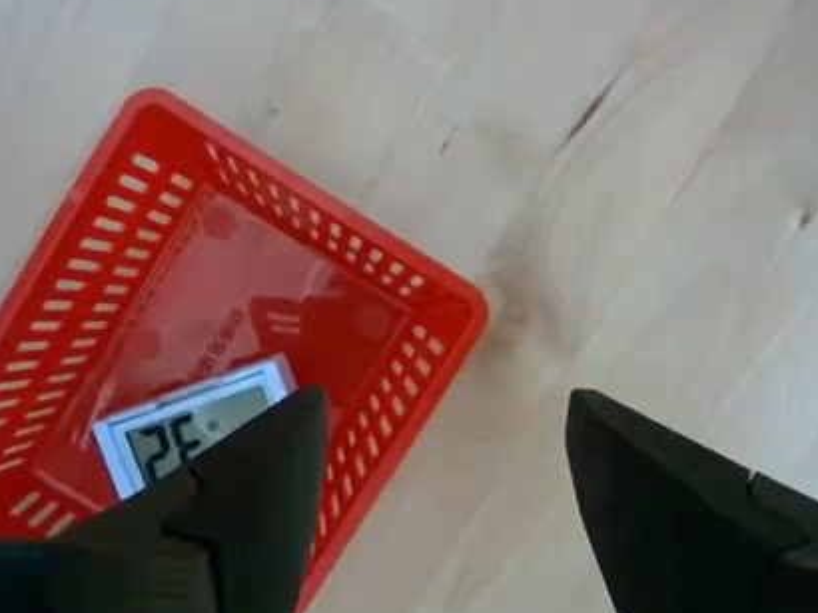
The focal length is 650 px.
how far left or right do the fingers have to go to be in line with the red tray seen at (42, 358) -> 0.115 m to the left or so.
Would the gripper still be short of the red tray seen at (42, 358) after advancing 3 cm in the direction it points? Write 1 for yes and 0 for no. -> 1
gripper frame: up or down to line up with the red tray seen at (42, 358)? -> Go down.
